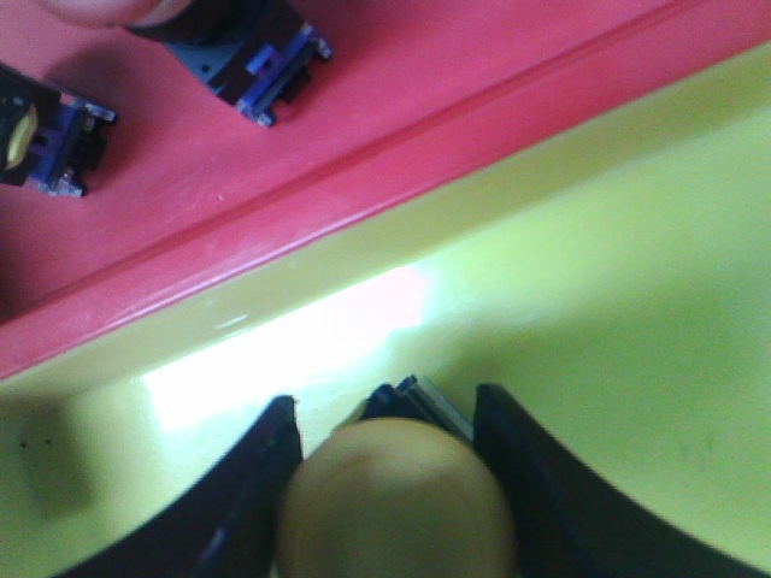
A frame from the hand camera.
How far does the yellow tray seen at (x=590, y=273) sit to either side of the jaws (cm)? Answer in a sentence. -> The lateral offset of the yellow tray seen at (x=590, y=273) from the gripper fingertips is 5.6 centimeters right.
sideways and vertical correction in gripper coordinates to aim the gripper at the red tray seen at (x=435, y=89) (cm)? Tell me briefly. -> It's 1.4 centimeters right and 6.1 centimeters up.
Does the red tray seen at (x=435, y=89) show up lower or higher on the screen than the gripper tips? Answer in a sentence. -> The red tray seen at (x=435, y=89) is higher in the picture.
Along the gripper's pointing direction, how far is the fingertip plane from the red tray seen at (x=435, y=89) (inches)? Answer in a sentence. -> The forward offset of the red tray seen at (x=435, y=89) from the gripper's fingertips along the tool axis is 3.2 inches.
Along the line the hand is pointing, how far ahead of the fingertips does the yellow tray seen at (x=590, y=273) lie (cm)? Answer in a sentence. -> Measured along the approach axis, the fingertips are short of the yellow tray seen at (x=590, y=273) by 5.5 centimeters.
